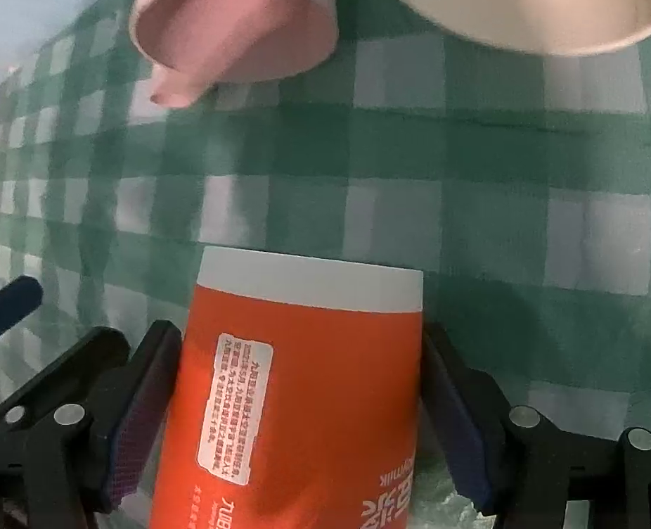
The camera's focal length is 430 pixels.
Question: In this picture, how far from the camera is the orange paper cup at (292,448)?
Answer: About 82 mm from the camera.

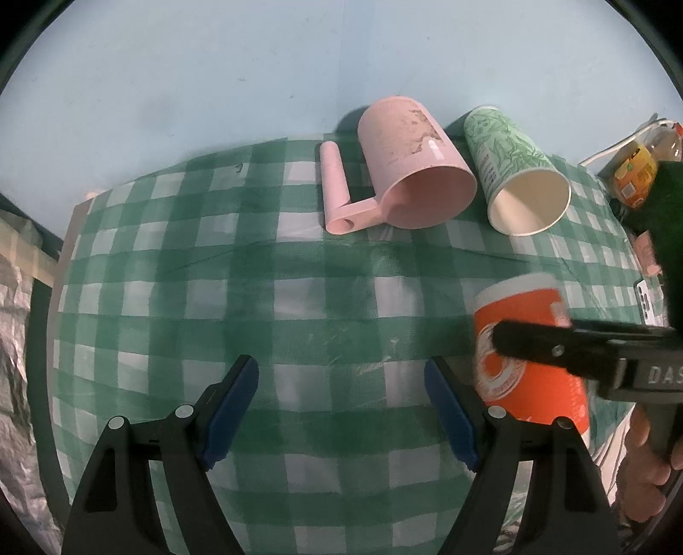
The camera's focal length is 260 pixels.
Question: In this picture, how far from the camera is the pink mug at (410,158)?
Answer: About 143 mm from the camera.

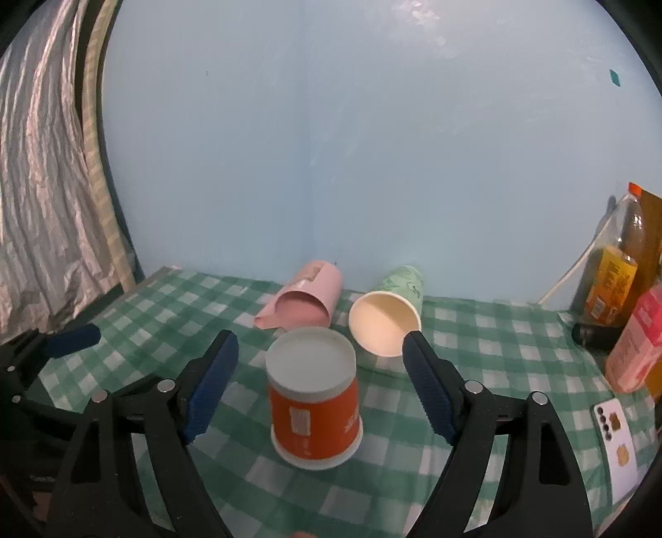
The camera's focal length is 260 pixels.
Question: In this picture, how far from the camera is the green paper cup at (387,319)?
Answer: About 334 mm from the camera.

